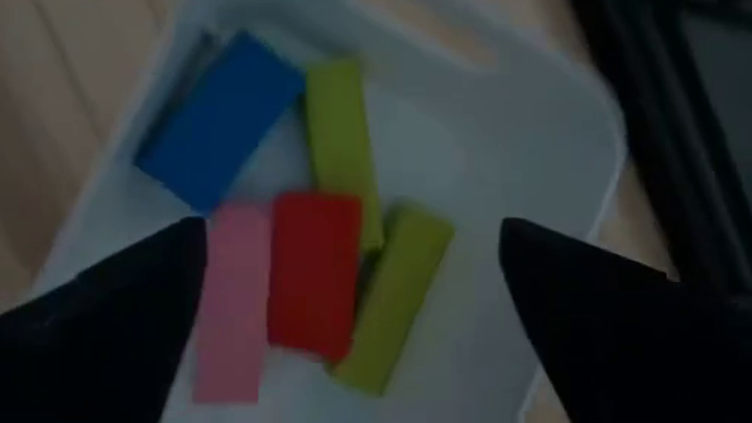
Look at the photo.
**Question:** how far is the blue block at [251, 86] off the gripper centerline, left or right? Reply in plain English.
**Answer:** Laterally, the blue block at [251, 86] lies away from the gripper tips by 3.1 cm to the left.

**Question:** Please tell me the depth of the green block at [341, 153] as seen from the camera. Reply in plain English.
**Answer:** The estimated depth of the green block at [341, 153] from the camera is 19.3 cm.

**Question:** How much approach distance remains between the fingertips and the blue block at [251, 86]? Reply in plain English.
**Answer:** The forward distance from the fingertips along the gripper's axis to the blue block at [251, 86] is 7.4 cm.

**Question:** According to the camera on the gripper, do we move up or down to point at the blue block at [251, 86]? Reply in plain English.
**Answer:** In image space, the end effector points at the blue block at [251, 86] after moving up.

